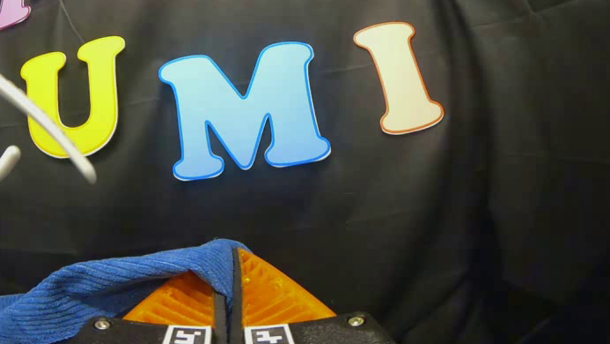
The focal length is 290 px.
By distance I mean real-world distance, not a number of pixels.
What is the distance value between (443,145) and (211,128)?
539mm

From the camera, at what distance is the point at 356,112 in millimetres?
591

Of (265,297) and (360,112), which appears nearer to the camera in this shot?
(265,297)

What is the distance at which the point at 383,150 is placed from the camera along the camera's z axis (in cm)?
60.8

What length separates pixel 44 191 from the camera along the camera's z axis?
449mm

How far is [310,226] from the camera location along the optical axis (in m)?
0.599

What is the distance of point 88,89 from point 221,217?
44.6 cm

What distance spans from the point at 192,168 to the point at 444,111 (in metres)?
0.602

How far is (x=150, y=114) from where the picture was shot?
0.510 m

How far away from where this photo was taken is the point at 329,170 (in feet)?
1.948

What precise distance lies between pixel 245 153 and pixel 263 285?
18.46 inches

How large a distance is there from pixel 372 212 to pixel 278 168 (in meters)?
0.241

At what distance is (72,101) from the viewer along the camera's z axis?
18.05 inches

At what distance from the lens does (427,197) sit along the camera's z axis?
63.5 cm

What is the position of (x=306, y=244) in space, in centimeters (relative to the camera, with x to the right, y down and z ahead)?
(1.1, 18.0, 60.2)

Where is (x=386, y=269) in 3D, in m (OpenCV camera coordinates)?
(0.213, 0.273, 0.640)

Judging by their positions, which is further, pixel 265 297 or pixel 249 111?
pixel 249 111

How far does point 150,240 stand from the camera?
527 millimetres

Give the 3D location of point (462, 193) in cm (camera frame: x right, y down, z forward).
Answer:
(41.0, 8.1, 64.3)

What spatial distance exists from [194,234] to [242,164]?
197 mm
